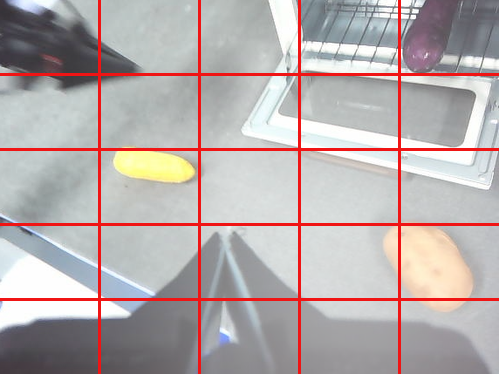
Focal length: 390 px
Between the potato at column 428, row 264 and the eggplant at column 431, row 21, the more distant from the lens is the eggplant.
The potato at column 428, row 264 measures 61mm across.
